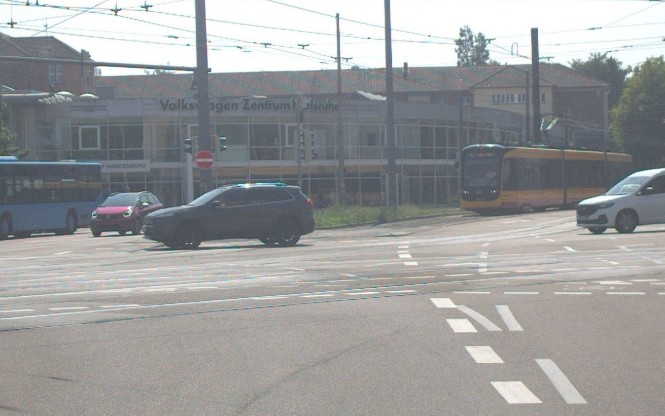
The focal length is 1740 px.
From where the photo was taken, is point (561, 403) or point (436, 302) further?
point (436, 302)

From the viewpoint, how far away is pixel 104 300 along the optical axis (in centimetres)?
2393

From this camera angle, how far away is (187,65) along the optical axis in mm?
55819

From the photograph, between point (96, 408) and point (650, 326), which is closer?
point (96, 408)

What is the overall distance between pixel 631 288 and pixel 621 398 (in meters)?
11.7

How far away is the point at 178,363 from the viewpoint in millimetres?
15605

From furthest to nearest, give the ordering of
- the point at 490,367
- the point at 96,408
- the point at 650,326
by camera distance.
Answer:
the point at 650,326 > the point at 490,367 > the point at 96,408

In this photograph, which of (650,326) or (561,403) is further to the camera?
(650,326)

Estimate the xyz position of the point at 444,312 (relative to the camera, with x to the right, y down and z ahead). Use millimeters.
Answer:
(1338, 1238, 20787)

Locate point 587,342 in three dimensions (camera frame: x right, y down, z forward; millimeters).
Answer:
(2581, 1348, 17609)

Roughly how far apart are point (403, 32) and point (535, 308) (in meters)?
56.5

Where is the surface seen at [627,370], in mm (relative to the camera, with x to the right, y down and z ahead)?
(2552, 1397, 15072)

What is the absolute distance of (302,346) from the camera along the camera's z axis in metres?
17.2

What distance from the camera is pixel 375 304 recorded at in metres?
22.1

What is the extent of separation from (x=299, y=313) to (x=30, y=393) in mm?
7475

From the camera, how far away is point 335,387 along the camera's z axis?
13953 millimetres

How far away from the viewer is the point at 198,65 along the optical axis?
5579 centimetres

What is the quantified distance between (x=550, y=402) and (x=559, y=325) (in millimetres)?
6500

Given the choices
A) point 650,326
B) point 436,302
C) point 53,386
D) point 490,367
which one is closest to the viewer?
point 53,386

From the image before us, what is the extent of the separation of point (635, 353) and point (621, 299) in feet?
20.8

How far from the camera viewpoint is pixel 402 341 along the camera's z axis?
1779 cm

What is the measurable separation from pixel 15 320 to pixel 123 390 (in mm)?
6868

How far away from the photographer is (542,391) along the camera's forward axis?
13.5 m
